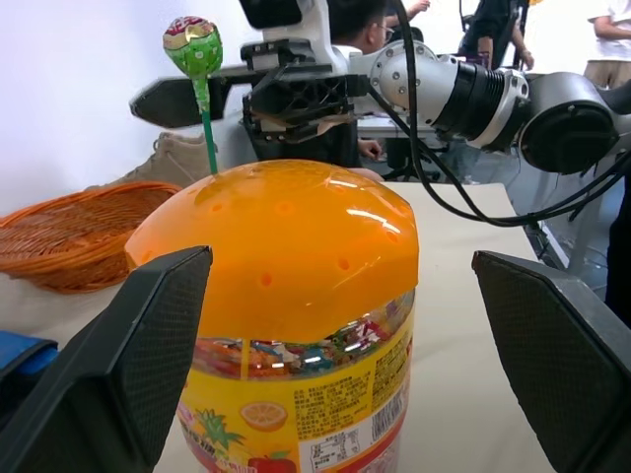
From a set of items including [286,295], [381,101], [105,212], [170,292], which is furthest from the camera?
[105,212]

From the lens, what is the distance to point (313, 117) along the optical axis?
0.249 meters

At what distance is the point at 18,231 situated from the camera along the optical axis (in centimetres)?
52.5

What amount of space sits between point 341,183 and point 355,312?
6.3 cm

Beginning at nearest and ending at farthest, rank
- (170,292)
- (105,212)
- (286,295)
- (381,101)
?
(170,292), (286,295), (381,101), (105,212)

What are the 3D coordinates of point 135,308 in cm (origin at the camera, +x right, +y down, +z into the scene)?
(-3.0, 1.2, 6.5)

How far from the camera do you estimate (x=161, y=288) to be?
0.071m

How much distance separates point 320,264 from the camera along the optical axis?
141mm

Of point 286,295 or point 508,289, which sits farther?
point 286,295

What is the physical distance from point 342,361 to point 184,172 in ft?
2.075

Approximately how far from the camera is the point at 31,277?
19.30 inches

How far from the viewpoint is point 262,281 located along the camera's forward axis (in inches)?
5.48

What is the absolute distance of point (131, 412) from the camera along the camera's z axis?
0.060 metres

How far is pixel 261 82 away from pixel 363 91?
0.233 feet

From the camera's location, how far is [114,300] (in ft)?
0.222

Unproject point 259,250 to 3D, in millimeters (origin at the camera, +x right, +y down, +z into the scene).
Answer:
(-20, 5, 144)

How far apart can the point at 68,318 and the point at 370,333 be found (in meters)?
0.439

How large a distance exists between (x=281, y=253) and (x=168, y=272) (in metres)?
0.069

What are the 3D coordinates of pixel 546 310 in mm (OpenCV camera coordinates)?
(43, 14, 71)

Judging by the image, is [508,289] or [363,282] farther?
[363,282]

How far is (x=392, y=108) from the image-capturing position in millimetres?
295

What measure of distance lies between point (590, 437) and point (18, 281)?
0.668 m

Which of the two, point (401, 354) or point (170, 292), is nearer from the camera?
point (170, 292)
